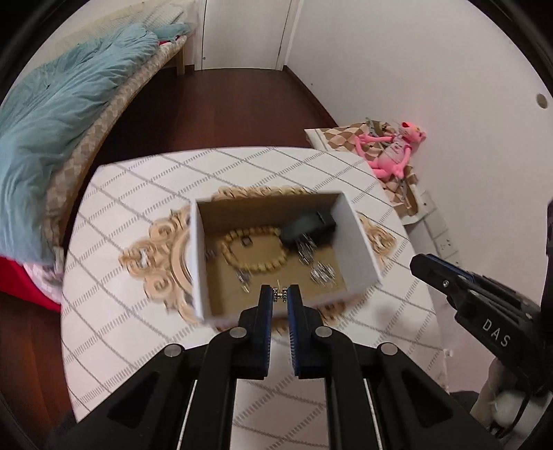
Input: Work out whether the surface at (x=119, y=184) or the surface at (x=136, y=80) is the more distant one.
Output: The surface at (x=136, y=80) sits farther back.
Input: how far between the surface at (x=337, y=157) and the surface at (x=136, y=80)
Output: Around 87 centimeters.
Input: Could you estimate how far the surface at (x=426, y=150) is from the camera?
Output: The depth is 62 centimeters.
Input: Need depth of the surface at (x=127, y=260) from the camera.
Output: Looks like 23 centimeters.
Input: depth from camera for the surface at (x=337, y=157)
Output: Around 40 centimeters.
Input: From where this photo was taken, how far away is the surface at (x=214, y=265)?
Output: Roughly 25 centimeters from the viewpoint.
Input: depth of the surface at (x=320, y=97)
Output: 131 centimeters from the camera.
